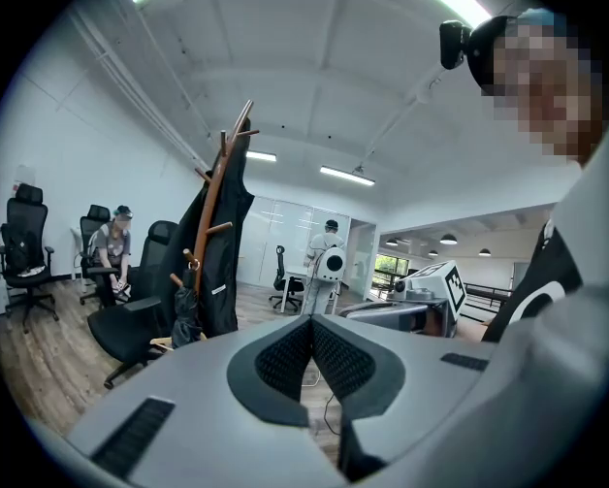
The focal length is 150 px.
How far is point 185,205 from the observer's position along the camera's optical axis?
3265 millimetres

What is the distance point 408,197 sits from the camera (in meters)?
3.36

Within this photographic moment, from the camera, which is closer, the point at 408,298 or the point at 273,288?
the point at 408,298

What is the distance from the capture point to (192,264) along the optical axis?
40.9cm

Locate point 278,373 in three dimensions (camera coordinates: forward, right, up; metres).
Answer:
(0.063, -0.014, -0.070)

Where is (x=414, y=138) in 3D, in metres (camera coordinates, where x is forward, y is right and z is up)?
(2.210, 2.279, 2.208)

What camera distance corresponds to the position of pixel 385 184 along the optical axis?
12.855 feet

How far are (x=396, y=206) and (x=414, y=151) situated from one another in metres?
1.61

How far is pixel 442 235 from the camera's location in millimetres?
3545

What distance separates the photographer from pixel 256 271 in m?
3.77

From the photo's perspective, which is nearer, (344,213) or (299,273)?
(299,273)

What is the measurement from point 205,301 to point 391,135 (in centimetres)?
382.1

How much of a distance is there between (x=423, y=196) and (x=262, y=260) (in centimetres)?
441.3

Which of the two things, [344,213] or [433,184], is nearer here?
[433,184]

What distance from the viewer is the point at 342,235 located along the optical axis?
13.570 feet

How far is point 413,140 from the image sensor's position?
2.27m

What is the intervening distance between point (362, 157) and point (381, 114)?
4.105ft
